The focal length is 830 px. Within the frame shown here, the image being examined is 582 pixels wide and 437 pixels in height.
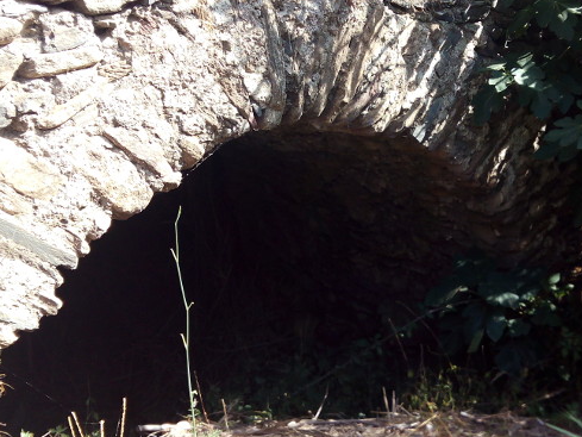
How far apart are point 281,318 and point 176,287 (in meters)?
0.76

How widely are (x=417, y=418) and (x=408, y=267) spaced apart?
4.17ft

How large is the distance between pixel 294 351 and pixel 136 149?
2.15m

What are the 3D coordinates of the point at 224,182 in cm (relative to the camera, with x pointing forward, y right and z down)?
(475, -37, -20)

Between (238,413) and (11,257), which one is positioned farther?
(238,413)

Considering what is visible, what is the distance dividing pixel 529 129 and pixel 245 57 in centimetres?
129

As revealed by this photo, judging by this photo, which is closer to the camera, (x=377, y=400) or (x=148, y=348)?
(x=377, y=400)

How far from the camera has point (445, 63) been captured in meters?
3.22

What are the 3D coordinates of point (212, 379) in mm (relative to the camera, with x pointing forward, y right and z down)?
(4481, -414, 854)

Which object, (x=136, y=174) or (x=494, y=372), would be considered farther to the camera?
(x=494, y=372)

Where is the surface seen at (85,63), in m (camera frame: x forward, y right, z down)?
(2.62, -0.63, -0.48)

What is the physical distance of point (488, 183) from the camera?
135 inches

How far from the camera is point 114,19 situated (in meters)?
2.66

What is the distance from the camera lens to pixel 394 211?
3.93m

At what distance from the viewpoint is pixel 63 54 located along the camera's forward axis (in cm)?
258

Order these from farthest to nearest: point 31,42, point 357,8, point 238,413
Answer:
point 238,413, point 357,8, point 31,42

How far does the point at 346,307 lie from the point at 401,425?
171 centimetres

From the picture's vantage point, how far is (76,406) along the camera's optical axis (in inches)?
174

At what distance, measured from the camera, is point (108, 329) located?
5.02m

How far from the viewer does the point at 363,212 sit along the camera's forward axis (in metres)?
4.07

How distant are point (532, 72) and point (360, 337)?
2021 mm

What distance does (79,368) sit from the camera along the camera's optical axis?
4.75 m

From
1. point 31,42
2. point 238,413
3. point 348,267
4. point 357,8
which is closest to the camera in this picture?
point 31,42
